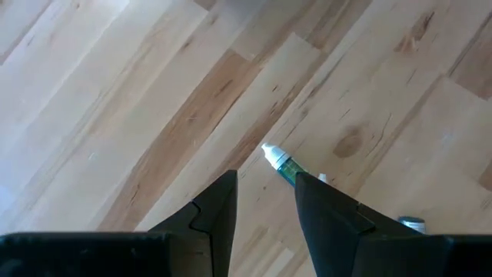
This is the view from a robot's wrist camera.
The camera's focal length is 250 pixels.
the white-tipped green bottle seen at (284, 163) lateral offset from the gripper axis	right: 2.2 cm
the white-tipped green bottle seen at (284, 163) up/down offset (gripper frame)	down: 4.0 cm
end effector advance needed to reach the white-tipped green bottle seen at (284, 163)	10.6 cm
